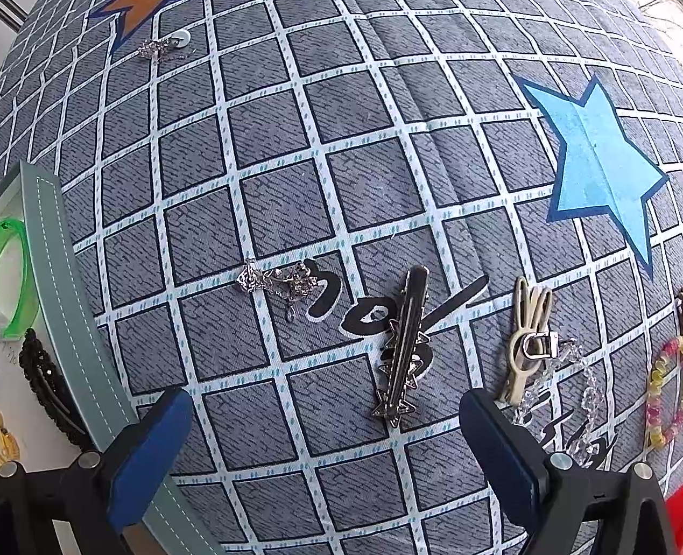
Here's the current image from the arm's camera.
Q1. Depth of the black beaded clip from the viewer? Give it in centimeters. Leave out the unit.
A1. 12.3

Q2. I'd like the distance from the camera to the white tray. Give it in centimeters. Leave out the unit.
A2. 11.6

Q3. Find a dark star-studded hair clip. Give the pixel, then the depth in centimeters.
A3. (402, 353), 12.6 cm

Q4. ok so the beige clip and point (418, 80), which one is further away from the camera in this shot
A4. point (418, 80)

